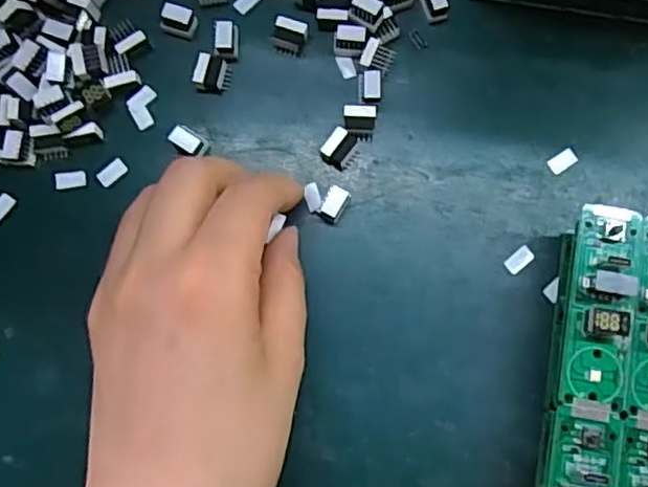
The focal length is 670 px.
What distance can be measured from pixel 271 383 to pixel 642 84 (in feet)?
0.624

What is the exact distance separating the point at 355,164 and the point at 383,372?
0.267ft

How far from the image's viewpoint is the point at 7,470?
0.827 ft

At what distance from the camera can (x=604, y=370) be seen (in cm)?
22.0

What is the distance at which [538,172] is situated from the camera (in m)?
0.261

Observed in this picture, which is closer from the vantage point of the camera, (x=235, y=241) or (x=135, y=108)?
(x=235, y=241)

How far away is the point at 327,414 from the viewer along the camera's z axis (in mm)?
248

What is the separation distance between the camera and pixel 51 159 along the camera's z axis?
26.8 cm

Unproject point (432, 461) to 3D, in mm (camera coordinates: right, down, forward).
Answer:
(40, 79, 245)

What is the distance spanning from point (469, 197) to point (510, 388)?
0.074 m

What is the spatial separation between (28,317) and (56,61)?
3.87 inches

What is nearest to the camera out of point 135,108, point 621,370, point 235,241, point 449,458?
point 235,241

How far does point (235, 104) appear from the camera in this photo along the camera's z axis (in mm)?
271

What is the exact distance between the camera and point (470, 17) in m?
0.271

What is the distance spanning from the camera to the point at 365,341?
252mm

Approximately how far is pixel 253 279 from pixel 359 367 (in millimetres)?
71

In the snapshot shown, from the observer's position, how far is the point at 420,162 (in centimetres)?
26.3

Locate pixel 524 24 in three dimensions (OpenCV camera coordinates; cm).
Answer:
(8.4, -9.2, 27.0)

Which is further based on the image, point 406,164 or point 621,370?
point 406,164

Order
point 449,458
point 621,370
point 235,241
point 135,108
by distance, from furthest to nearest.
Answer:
point 135,108
point 449,458
point 621,370
point 235,241

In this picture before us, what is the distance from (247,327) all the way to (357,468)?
84 millimetres

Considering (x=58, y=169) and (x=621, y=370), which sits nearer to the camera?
(x=621, y=370)

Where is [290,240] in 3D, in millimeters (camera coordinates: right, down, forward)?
(-12, -1, 251)
